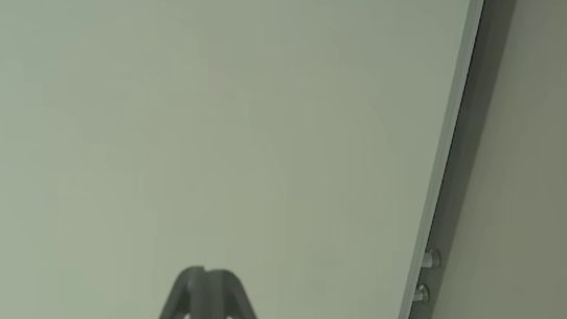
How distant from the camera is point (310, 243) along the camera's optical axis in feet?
2.892

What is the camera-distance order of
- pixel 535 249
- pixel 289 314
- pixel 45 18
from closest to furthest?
pixel 45 18, pixel 535 249, pixel 289 314

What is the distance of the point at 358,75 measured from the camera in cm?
78.7

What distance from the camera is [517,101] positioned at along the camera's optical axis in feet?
2.662

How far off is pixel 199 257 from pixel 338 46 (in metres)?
0.388

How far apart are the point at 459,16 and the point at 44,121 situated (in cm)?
59.4

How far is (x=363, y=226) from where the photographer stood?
35.16 inches

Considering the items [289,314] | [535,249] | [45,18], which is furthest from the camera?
[289,314]

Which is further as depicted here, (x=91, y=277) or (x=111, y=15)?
(x=91, y=277)

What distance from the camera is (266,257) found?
87.5 cm

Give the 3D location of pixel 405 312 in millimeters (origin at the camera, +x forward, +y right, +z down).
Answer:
(990, 229, 289)

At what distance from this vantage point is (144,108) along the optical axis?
2.396 ft

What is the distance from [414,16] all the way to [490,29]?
162 millimetres

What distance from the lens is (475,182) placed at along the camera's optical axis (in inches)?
35.59

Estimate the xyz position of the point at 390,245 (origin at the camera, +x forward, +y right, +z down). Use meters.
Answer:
(0.919, 0.182, 0.150)

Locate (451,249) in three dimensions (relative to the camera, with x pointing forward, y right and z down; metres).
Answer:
(0.967, 0.296, 0.164)

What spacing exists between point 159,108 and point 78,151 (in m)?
0.135

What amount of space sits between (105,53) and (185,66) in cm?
11.0

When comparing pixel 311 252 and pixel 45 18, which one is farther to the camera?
pixel 311 252

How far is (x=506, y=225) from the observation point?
0.826 metres

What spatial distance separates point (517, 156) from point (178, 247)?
0.521m

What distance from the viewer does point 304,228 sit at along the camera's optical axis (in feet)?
2.853

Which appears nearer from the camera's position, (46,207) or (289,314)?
(46,207)
